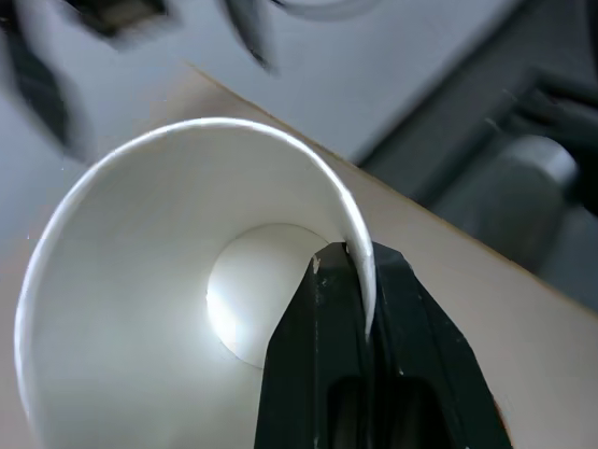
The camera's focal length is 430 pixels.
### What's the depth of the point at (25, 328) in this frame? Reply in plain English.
Looks like 0.078 m.

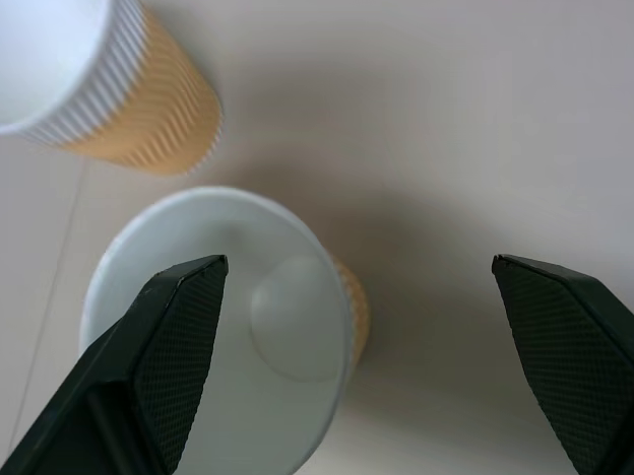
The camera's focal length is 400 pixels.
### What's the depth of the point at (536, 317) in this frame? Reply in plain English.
Looks like 0.084 m.

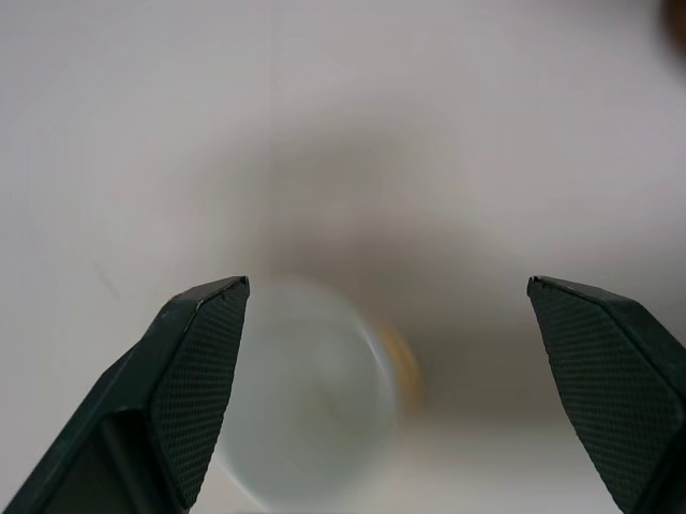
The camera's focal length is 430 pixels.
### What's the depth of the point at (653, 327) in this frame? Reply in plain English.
Looks like 0.070 m.

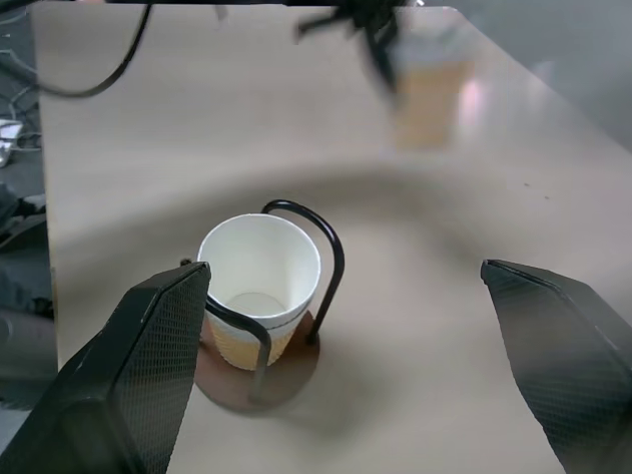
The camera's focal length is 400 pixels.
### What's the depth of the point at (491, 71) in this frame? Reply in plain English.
Looks like 0.700 m.

